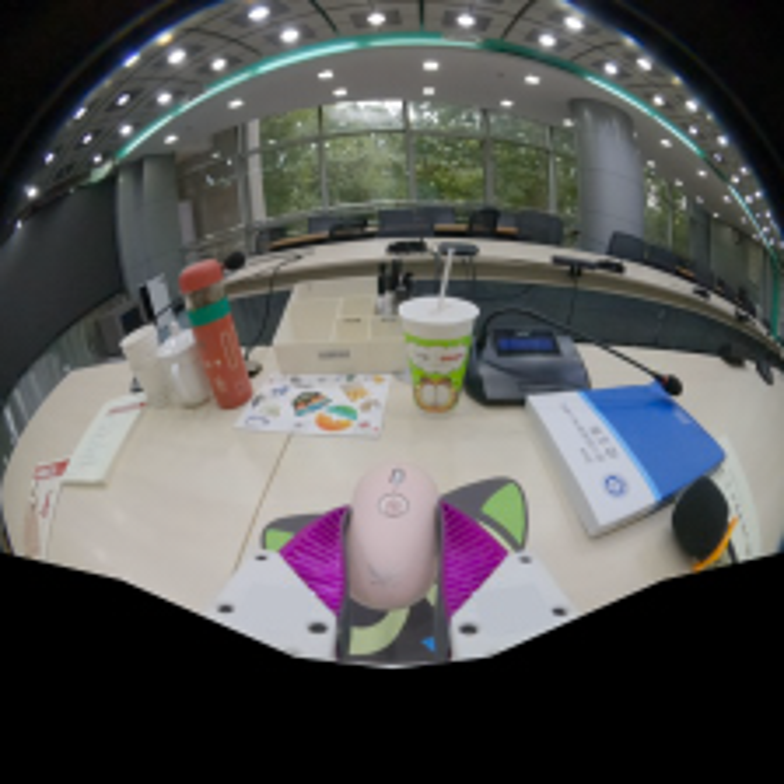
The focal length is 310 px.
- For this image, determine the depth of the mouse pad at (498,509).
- 26.5 cm
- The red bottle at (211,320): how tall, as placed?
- 21.0 cm
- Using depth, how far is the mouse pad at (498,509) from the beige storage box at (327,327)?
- 38.6 cm
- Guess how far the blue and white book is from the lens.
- 26.6 cm
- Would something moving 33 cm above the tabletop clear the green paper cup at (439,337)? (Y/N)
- Y
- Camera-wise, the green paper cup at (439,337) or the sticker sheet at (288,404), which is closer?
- The green paper cup
